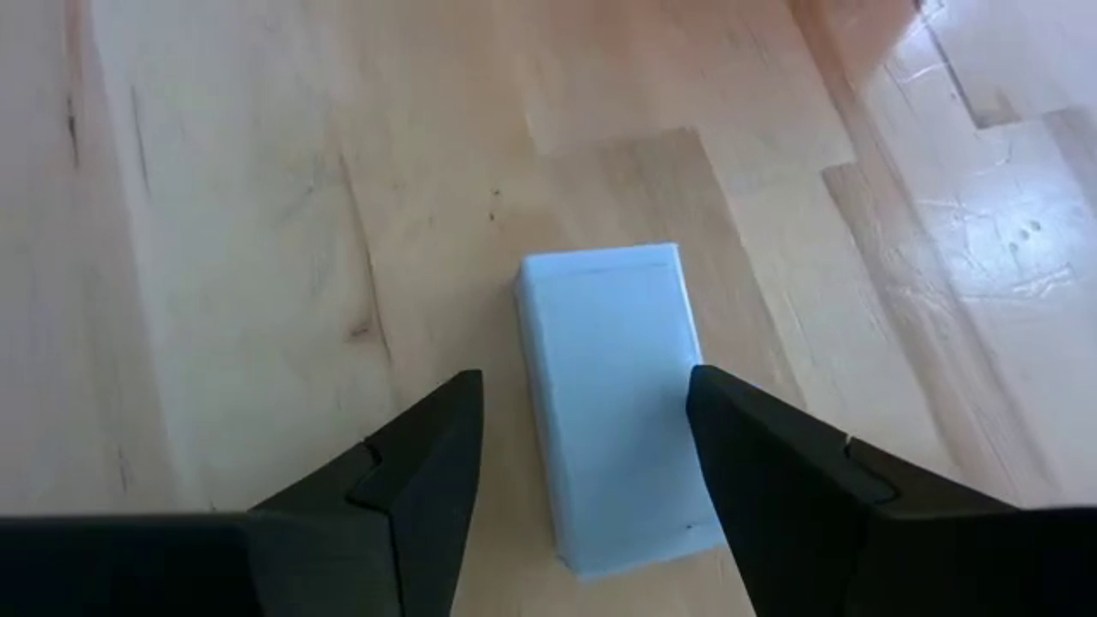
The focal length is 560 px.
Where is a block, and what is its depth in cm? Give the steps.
Position in the image: (616, 403)
Endpoints: (596, 251), (647, 564)
Size in the image = √((647 - 596)² + (564 - 251)²) = 317 px
Physical size ≈ 5.8 cm
Depth = focal length × physical size / size in the image = 560 × 5.8 / 317 = 10.2 cm
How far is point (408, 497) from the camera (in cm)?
6.4
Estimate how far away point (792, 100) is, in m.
0.144
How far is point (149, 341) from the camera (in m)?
0.107
